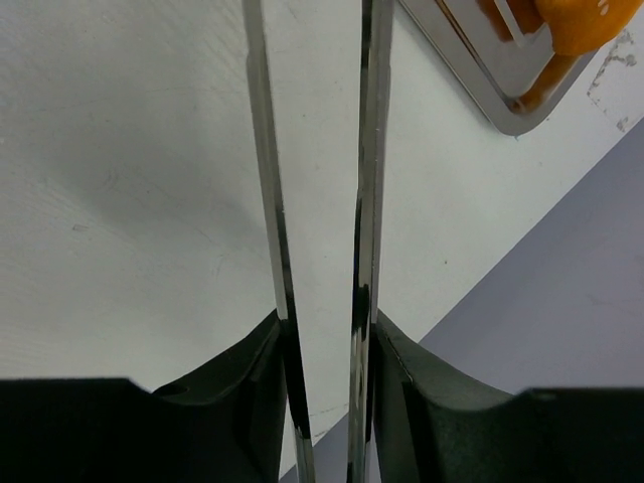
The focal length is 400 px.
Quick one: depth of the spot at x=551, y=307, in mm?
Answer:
It's 343 millimeters away.
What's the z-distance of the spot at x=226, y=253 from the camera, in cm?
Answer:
It's 19.2 centimeters away.
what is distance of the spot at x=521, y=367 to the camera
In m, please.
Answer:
Maybe 0.333 meters.
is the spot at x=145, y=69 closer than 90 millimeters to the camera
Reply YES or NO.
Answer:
NO
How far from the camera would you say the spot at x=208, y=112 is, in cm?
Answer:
The camera is 15.3 centimeters from the spot at x=208, y=112.
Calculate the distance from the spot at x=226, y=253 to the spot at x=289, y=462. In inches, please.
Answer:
It comes to 8.7 inches.
